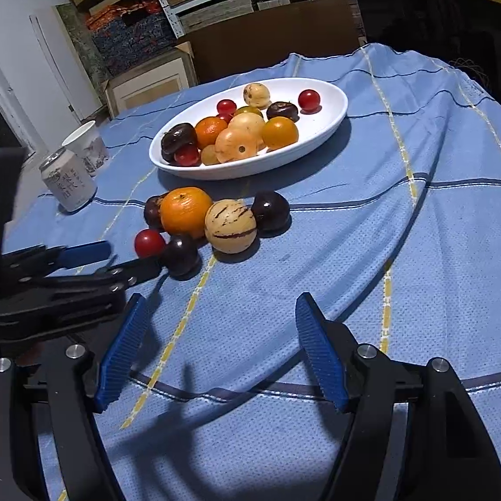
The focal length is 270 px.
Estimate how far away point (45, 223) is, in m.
0.392
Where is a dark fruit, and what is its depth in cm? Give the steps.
Position in the image: (271, 209)
Endpoints: (263, 191), (278, 230)
Span in the image = √((278 − 263)² + (230 − 191)²) = 42 px
Real span ≈ 3.2 cm
Depth = focal length × real span / span in the image = 270 × 3.2 / 42 = 20.6 cm
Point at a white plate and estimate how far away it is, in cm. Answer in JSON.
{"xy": [332, 109], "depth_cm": 28.8}
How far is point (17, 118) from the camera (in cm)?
108.0
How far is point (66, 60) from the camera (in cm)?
120.5
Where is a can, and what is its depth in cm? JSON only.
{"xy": [62, 171], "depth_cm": 33.3}
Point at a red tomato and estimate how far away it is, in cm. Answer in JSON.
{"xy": [148, 242], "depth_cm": 21.9}
